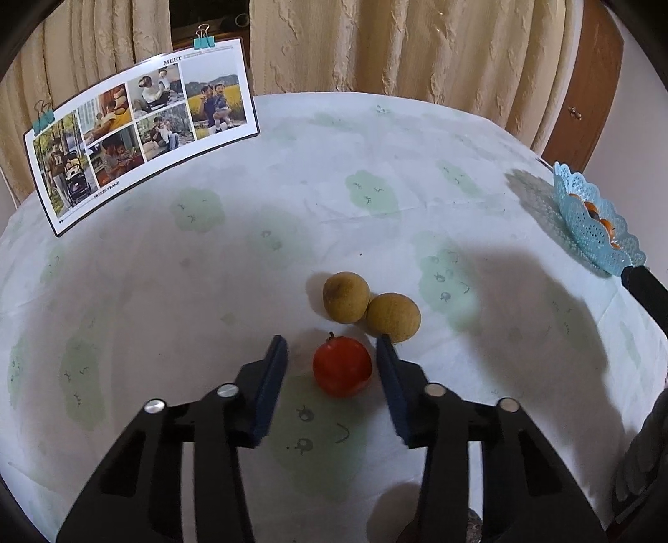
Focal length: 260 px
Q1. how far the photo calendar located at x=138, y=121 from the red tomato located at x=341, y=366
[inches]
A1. 12.2

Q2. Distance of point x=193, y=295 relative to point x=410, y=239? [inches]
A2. 6.1

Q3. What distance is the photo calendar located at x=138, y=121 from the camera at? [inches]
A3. 7.2

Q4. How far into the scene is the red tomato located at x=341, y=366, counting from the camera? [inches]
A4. 4.1

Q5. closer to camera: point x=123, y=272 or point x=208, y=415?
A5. point x=208, y=415

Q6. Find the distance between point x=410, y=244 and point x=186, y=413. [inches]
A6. 6.7

